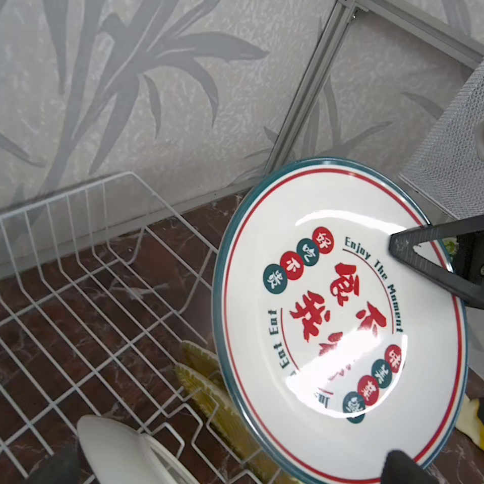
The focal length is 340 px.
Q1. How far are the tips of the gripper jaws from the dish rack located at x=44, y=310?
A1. 412mm

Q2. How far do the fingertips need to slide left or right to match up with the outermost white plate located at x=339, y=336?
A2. right: 73mm

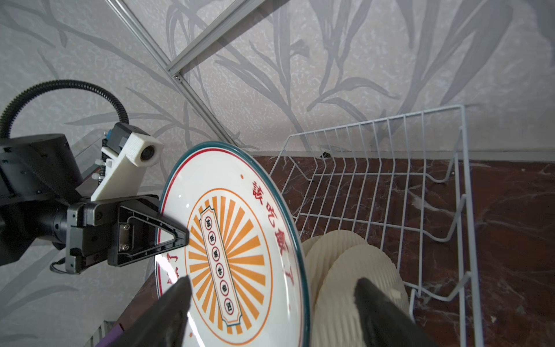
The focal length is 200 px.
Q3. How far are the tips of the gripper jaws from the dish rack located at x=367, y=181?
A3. 410mm

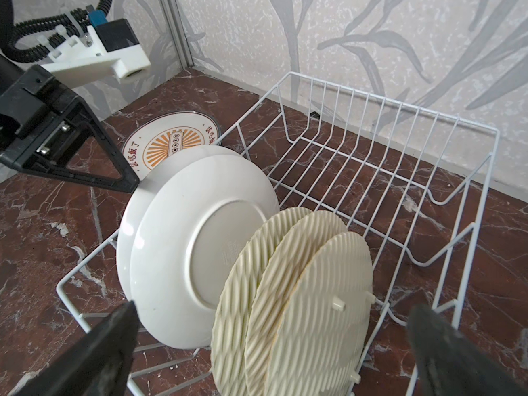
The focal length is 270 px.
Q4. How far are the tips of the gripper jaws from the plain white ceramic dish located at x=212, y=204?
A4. 193mm

